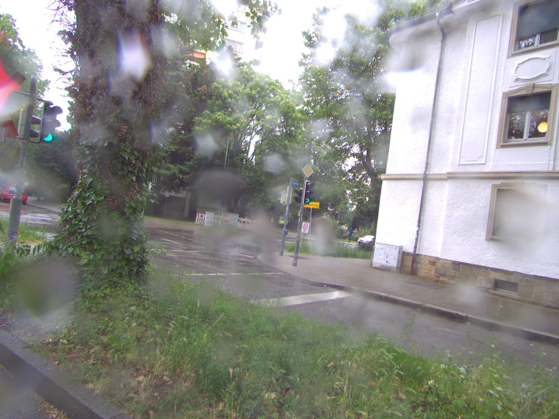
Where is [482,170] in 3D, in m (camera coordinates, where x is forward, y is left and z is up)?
(11.39, -6.92, 1.27)

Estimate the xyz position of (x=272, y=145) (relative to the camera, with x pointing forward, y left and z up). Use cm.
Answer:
(3510, 67, 617)

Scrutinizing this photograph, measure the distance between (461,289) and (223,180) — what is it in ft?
83.4

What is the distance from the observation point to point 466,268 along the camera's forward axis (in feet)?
37.1

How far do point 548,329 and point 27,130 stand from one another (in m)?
11.6

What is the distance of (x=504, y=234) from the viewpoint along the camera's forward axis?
1081 centimetres

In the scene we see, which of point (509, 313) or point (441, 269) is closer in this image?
point (509, 313)

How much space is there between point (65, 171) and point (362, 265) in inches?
1460

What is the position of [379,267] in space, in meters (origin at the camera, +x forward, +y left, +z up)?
(13.92, -4.15, -2.31)

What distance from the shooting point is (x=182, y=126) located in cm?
3597

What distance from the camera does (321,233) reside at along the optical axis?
44.0 metres

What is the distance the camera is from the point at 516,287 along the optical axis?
10.3m

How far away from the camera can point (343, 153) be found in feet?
70.3

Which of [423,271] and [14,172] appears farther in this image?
[423,271]

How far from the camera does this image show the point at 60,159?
39211mm

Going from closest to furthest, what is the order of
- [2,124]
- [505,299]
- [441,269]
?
[2,124]
[505,299]
[441,269]

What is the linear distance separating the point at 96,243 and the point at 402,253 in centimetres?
1172

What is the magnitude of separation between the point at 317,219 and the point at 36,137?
48.9 m

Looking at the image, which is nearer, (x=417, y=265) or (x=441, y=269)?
(x=441, y=269)

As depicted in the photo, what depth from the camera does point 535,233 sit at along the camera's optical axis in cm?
1043

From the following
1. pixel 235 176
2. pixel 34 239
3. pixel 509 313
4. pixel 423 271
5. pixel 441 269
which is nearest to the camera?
pixel 509 313

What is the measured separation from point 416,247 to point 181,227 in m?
21.3

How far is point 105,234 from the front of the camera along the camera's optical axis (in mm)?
4280
